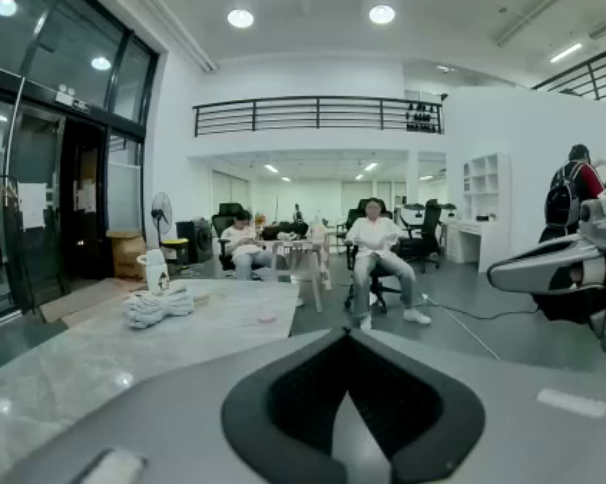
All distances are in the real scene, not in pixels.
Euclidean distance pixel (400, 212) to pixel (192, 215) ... 4.68 m
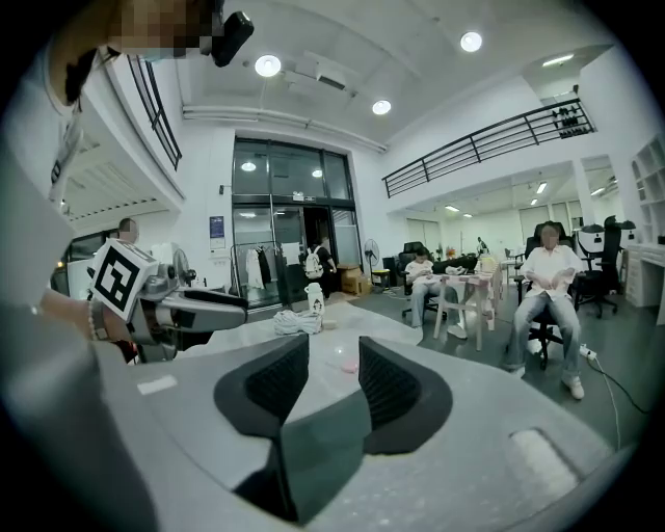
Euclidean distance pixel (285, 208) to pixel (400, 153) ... 4.09 m
